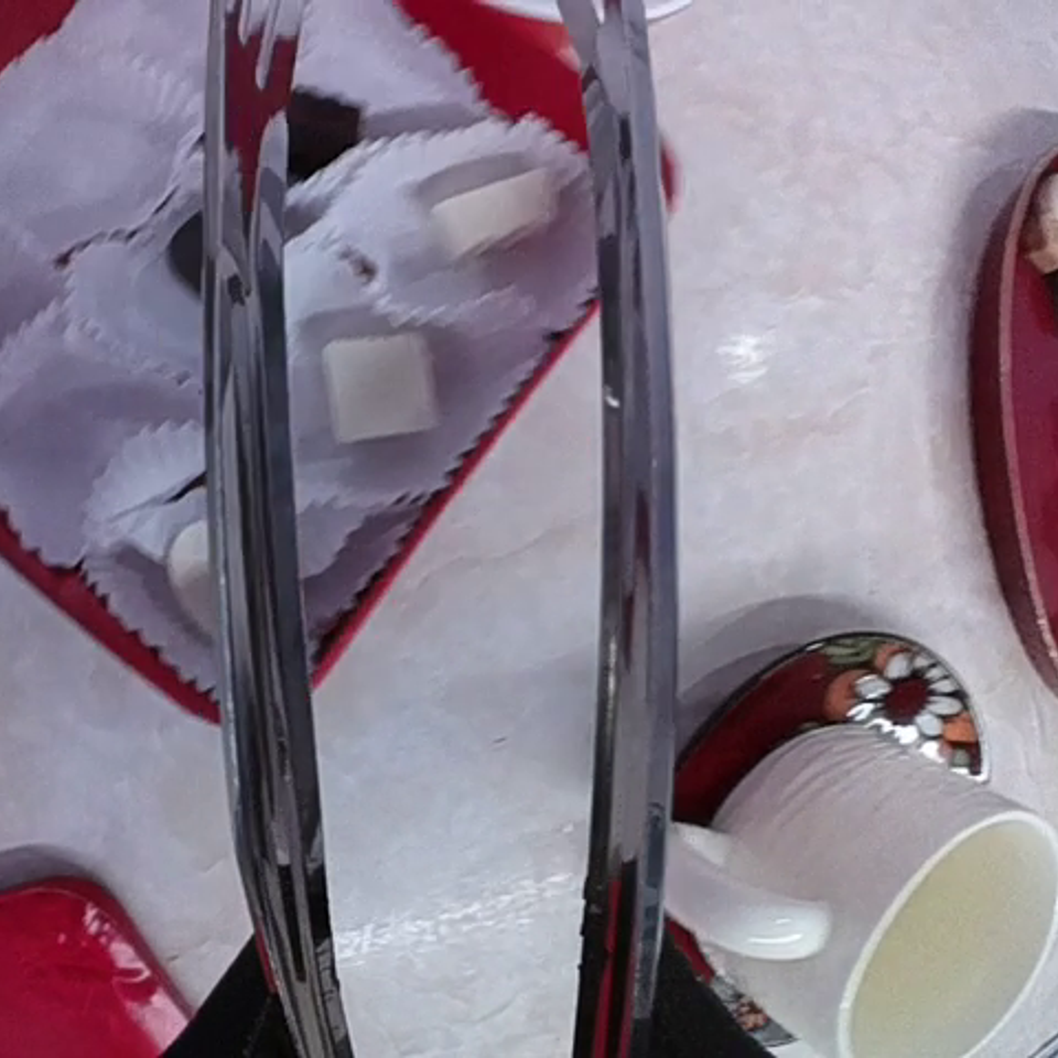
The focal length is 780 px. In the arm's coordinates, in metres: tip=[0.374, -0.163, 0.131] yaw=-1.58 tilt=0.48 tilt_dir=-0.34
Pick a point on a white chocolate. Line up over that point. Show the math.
White chocolate: at (380, 375)
Where the gripper would land: (378, 705)
Gap right in the picture ≈ 0.000 m
Gap up in the picture ≈ 0.092 m
Picture right, in the arm's axes = (cos(yaw), sin(yaw)) = (cos(-1.58), sin(-1.58)) = (-0.009, -1.000)
Picture up, in the arm's axes = (-sin(yaw), cos(yaw)) = (1.000, -0.009)
Move = gap right · picture right + gap up · picture up = 0.000 · (-0.009, -1.000) + 0.092 · (1.000, -0.009) = (0.092, -0.001) m
Target = tip + move = (0.374, -0.163) + (0.092, -0.001) = (0.466, -0.164) m
Distance to move = √(0.092² + (-0.001)²) = 0.092 m
Lined up before the move (within 0.02 m)? 0.092 ≥ 0.02, so no
